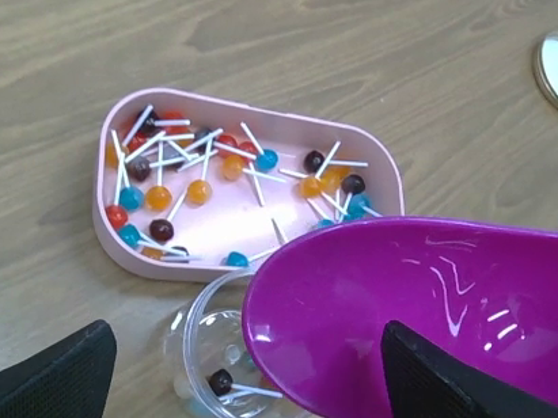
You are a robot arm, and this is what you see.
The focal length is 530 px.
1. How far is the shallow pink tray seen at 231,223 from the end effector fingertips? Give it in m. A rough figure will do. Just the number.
0.19
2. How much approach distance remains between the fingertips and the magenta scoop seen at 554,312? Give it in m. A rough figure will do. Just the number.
0.01
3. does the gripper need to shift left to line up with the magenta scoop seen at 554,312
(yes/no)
no
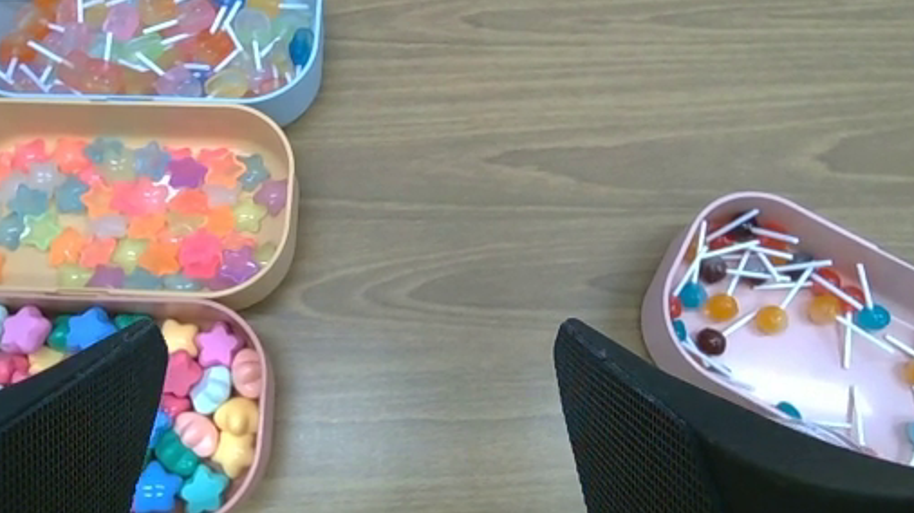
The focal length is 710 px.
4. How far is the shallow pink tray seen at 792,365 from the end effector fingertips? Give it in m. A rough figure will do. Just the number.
0.30
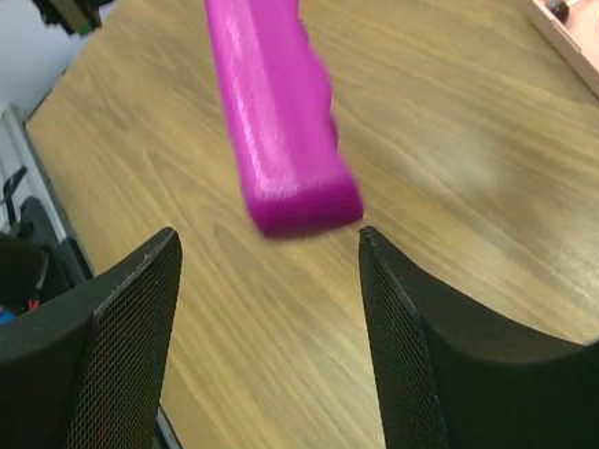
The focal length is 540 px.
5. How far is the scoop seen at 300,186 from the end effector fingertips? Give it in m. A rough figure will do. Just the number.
0.05
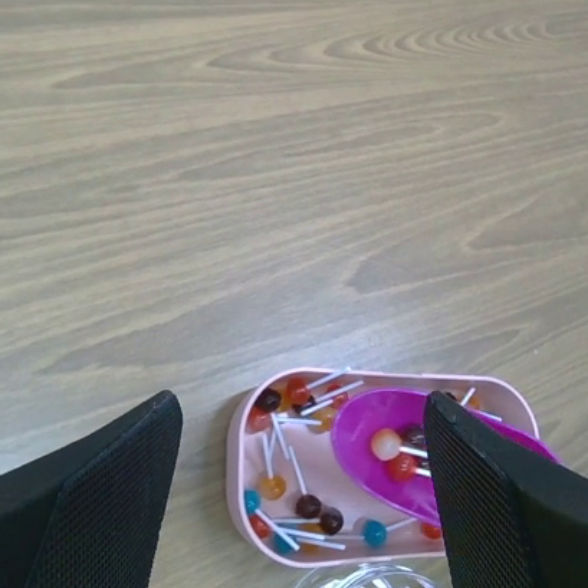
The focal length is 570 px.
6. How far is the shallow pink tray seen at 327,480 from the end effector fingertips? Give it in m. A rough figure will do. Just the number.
0.20
